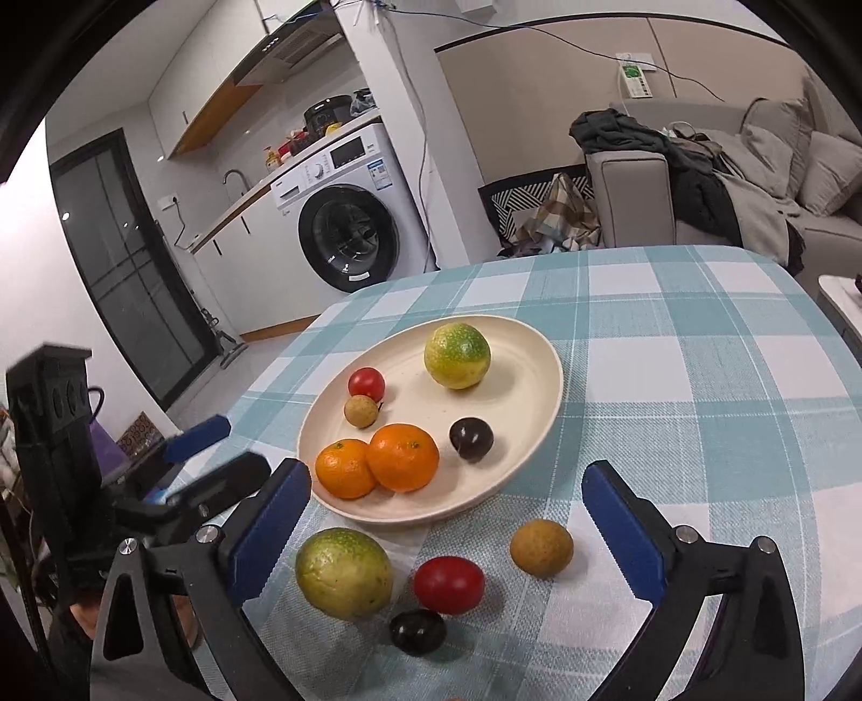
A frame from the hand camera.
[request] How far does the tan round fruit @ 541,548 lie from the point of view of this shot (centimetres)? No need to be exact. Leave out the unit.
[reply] 12
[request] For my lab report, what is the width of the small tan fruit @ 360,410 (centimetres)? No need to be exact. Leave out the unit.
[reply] 3
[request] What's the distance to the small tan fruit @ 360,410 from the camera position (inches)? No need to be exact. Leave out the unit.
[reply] 9
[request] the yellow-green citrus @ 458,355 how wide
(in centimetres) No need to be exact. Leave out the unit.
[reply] 5
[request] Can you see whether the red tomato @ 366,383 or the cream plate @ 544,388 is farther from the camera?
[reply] red tomato
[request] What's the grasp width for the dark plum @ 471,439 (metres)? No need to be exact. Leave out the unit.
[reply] 0.02
